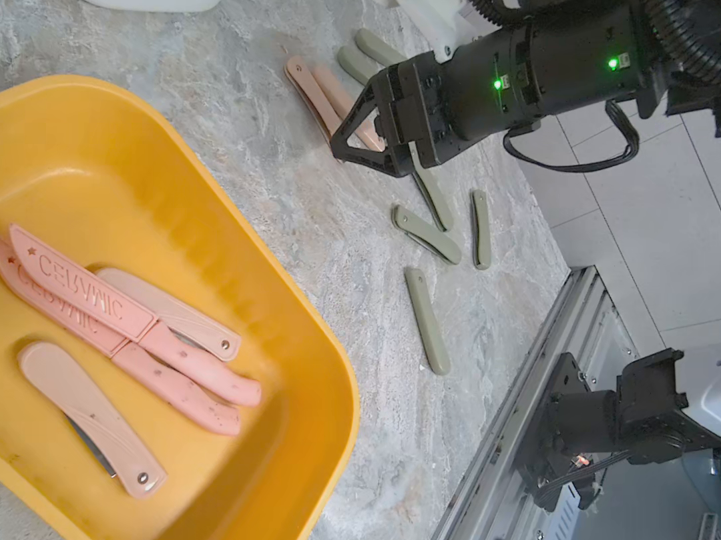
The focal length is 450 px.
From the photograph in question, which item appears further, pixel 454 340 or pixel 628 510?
pixel 628 510

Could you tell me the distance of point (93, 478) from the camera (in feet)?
0.705

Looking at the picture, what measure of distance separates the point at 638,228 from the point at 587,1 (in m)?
0.528

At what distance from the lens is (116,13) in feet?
1.005

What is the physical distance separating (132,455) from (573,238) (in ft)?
2.307

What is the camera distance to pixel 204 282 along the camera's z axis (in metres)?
0.286

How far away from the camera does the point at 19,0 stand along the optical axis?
26.3cm

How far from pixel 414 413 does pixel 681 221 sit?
50.1 centimetres

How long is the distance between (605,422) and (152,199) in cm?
47.1

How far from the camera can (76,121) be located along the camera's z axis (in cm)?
22.4

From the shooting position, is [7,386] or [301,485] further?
[301,485]

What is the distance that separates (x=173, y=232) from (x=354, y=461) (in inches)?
8.15

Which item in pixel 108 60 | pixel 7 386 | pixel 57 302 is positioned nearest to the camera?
pixel 7 386

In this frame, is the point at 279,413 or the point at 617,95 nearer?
the point at 617,95

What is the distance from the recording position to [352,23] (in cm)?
49.4

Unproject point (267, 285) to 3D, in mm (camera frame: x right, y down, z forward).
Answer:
(-59, 10, 270)

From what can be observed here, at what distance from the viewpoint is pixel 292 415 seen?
0.976 ft

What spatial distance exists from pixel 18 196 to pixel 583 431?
53.5cm

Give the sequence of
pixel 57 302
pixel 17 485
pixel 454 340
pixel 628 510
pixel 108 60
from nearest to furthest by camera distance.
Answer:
pixel 17 485 < pixel 57 302 < pixel 108 60 < pixel 454 340 < pixel 628 510

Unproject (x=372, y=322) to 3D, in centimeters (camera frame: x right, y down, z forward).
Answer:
(0.8, 4.5, 39.4)

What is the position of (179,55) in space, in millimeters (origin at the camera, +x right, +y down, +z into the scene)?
(-137, -149, 332)

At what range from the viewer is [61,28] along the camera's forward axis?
0.905 feet

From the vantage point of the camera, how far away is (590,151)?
2.249 feet
